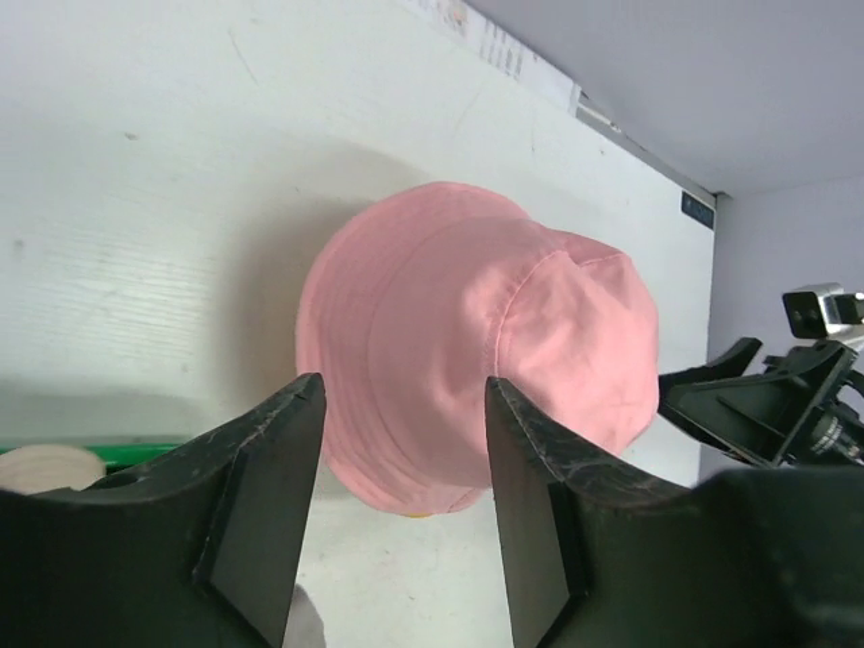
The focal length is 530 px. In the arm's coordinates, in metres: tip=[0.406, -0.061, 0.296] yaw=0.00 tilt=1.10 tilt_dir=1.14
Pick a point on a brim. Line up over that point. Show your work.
Brim: at (353, 273)
Going straight down, the gripper lands at: (163, 371)
Offset right in the image ≈ 0.076 m
Offset up in the image ≈ 0.060 m
Image right, in the arm's axes = (cos(yaw), sin(yaw)) = (cos(0.00), sin(0.00)) = (1.000, 0.000)
Image up, in the arm's axes = (-sin(yaw), cos(yaw)) = (0.000, 1.000)
Move = offset right * image right + offset up * image up = 0.076 * (1.000, 0.000) + 0.060 * (0.000, 1.000) = (0.076, 0.060) m
Goal = tip + move = (0.406, -0.061) + (0.076, 0.060) = (0.482, -0.001) m
Distance to move = sqrt(0.076^2 + 0.060^2) = 0.097 m
Lined up to begin with (within 0.02 m)? 0.097 >= 0.02, so no
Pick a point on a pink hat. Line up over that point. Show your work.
Pink hat: at (442, 290)
Going straight down, the gripper lands at: (163, 371)
Offset right in the image ≈ 0.091 m
Offset up in the image ≈ 0.044 m
Image right, in the arm's axes = (cos(yaw), sin(yaw)) = (cos(0.00), sin(0.00)) = (1.000, 0.000)
Image up, in the arm's axes = (-sin(yaw), cos(yaw)) = (0.000, 1.000)
Move = offset right * image right + offset up * image up = 0.091 * (1.000, 0.000) + 0.044 * (0.000, 1.000) = (0.091, 0.044) m
Goal = tip + move = (0.406, -0.061) + (0.091, 0.044) = (0.497, -0.017) m
Distance to move = sqrt(0.091^2 + 0.044^2) = 0.101 m
Lined up to begin with (within 0.02 m)? 0.101 >= 0.02, so no
